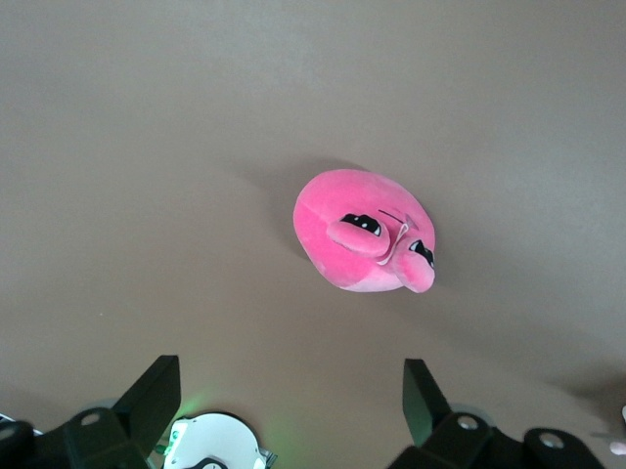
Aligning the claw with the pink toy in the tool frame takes 6 cm to the right and 5 cm up.
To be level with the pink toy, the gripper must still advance 21 cm.
